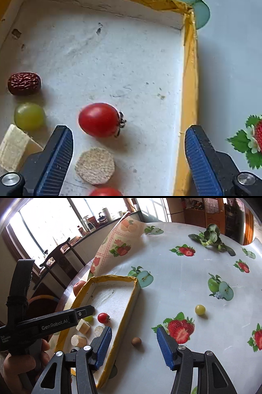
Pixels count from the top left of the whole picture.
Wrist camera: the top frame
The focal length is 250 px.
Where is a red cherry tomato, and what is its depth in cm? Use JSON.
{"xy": [98, 119], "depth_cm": 18.8}
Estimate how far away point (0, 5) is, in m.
0.204
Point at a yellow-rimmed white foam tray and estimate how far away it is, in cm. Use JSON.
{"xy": [183, 84], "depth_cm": 22.3}
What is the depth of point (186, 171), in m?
0.169
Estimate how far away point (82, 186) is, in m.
0.184
